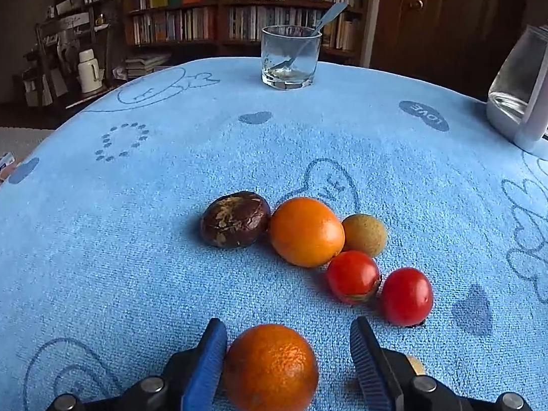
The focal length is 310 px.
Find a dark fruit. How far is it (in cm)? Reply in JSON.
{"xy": [234, 219], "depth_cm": 16.2}
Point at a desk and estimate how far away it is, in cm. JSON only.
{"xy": [90, 266], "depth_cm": 15.6}
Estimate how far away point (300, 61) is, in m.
0.331
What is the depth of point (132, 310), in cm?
14.3
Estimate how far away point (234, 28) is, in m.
1.482
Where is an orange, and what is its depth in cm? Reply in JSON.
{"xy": [269, 373], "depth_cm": 9.9}
